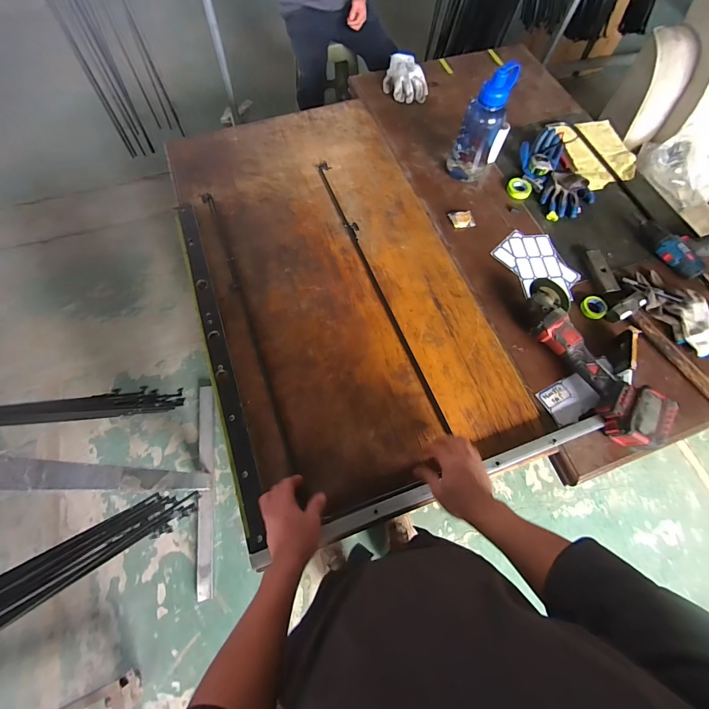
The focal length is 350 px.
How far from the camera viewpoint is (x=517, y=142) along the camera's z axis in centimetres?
101.6

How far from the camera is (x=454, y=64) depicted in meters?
1.186

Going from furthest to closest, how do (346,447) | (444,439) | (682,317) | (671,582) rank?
(671,582)
(682,317)
(346,447)
(444,439)

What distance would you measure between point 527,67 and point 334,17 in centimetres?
90.0

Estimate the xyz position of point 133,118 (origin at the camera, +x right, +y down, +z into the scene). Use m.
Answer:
(-0.959, -1.027, 1.474)

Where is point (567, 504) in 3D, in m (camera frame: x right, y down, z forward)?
(0.842, 0.594, 1.386)

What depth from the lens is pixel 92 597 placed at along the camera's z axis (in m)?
1.253

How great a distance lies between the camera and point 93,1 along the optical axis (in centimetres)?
134.3

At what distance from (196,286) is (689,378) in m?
1.160

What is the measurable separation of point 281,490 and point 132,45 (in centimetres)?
203.6

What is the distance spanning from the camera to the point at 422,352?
2.646 feet

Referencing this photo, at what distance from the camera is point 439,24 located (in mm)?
1964

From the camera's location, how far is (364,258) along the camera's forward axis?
2.928 ft

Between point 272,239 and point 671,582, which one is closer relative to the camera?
point 272,239

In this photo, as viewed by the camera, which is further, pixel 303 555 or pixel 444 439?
pixel 444 439

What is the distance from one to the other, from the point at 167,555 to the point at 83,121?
2226mm

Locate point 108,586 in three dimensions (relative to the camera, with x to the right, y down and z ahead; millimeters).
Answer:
(-887, 833, 1275)

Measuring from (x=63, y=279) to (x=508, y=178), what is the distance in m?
1.968

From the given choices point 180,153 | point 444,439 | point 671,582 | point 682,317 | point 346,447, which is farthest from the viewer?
point 671,582

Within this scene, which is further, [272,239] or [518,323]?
[272,239]

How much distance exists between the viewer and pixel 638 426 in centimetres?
67.1

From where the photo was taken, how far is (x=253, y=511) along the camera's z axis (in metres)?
0.674

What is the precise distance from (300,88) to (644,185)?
5.356ft
